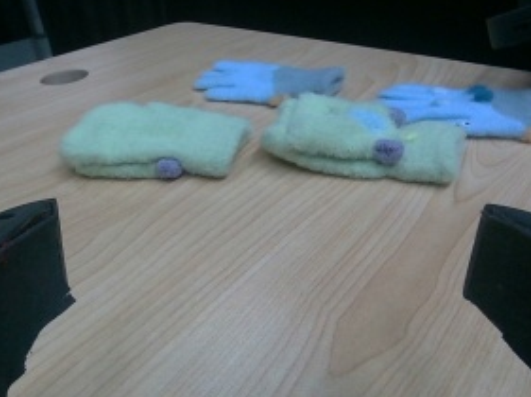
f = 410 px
If you reflected this image in a mirror held along its bottom edge, would the reflection show the fuzzy green glove at <155, 140> to the left or right of the blue glove at <257, 84>? Return JSON. Answer: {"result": "left"}
If the fuzzy green glove at <155, 140> were nudged toward the picture's centre line, which way would it travel, right or left? Return JSON. Answer: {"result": "right"}
